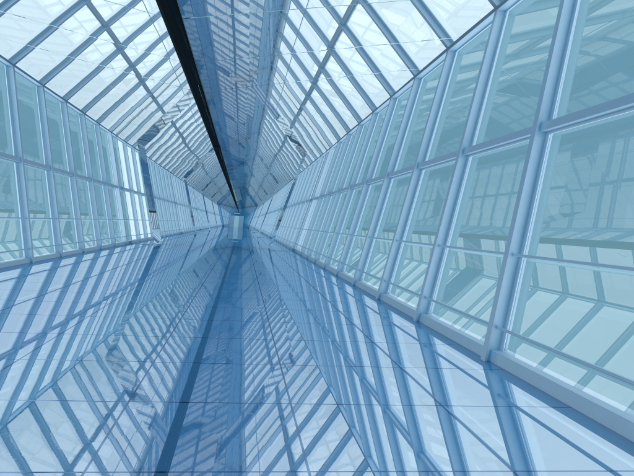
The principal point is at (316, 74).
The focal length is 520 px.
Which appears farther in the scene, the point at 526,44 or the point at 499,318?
the point at 526,44

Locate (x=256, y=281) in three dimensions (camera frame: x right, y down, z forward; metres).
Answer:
(-1.18, 4.03, 10.21)

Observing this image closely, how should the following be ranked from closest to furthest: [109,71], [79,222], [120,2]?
[120,2], [109,71], [79,222]

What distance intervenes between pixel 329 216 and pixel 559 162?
87.6 feet

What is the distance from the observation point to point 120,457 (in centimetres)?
250

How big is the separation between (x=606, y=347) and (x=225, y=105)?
36.5m

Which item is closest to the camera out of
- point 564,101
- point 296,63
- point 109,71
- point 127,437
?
point 127,437

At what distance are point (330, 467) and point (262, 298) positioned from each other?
5764 millimetres

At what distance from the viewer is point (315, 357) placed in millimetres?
4571

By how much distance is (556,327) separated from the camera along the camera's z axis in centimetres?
3347

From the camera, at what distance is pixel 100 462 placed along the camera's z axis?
8.00 ft

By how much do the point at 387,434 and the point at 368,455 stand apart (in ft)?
1.10

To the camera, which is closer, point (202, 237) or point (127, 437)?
point (127, 437)

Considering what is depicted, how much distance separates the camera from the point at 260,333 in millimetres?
5445

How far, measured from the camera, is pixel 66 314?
5.92 metres

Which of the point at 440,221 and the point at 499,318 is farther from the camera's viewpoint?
the point at 440,221

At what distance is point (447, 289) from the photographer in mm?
26707

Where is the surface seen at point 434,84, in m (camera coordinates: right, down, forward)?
(7.53, 0.65, 33.63)

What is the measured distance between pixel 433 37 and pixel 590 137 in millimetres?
36457

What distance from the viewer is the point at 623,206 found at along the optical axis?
39.0 metres

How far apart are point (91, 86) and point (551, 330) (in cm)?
3291

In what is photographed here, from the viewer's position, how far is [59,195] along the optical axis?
94.8 ft

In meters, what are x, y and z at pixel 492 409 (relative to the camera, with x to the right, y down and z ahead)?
(1.16, 2.21, 3.47)
